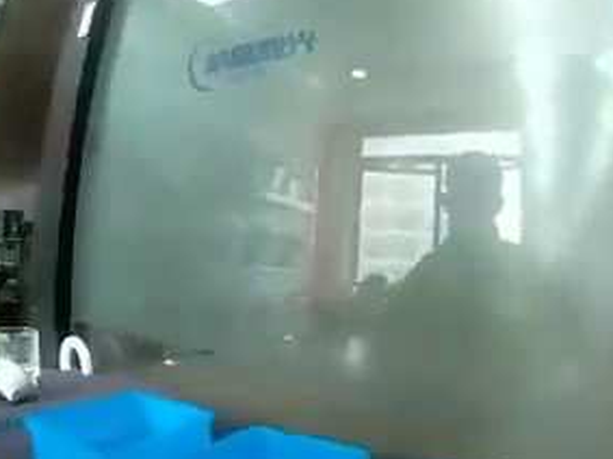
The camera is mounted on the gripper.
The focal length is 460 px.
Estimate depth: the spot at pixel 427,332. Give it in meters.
The spot at pixel 427,332 has a depth from the camera of 0.498 meters.
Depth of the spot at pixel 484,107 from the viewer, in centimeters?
The distance between the lens and the spot at pixel 484,107 is 49.1 centimeters.
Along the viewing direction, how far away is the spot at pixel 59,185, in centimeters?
The camera sees the spot at pixel 59,185 at a depth of 81.9 centimeters.
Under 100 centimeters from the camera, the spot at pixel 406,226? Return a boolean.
True
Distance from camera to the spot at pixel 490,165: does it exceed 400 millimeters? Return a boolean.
True
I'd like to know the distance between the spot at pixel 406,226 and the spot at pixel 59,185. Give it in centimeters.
A string stretched from the spot at pixel 406,226 to the spot at pixel 59,185 would measure 67.8 centimeters.
